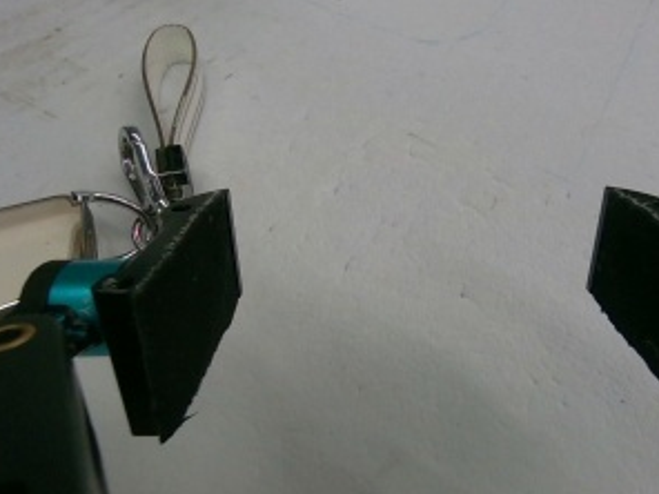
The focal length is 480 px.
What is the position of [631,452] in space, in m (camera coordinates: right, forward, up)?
(0.080, 0.121, -0.055)

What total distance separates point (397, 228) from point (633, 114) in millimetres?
129

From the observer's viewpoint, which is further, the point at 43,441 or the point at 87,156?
the point at 87,156

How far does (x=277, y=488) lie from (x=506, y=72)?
19.7cm

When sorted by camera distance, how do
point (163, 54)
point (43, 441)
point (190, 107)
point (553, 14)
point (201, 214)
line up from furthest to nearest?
point (553, 14), point (163, 54), point (190, 107), point (201, 214), point (43, 441)

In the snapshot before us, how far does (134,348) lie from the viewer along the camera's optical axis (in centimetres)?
7.3

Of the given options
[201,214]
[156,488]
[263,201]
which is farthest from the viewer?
[263,201]

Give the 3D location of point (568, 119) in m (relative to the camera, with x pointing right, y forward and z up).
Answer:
(0.103, 0.199, 0.055)

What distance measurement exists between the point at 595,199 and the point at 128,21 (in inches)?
8.81

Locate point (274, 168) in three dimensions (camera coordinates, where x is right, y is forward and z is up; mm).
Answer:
(-19, 180, 29)

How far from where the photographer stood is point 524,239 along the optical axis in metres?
0.16

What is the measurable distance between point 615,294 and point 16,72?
0.777 feet

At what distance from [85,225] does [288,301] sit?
0.208 feet

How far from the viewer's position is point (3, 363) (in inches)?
2.55

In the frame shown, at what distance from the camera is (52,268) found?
3.45 inches

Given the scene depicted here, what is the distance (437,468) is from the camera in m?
0.12

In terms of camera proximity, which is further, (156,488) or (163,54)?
(163,54)

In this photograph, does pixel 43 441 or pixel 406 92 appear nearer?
pixel 43 441

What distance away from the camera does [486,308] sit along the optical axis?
0.15 m

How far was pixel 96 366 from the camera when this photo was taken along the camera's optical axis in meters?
0.13

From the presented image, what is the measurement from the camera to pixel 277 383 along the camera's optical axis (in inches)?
5.23

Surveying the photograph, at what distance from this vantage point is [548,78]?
216 millimetres

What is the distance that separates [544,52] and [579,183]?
0.298ft
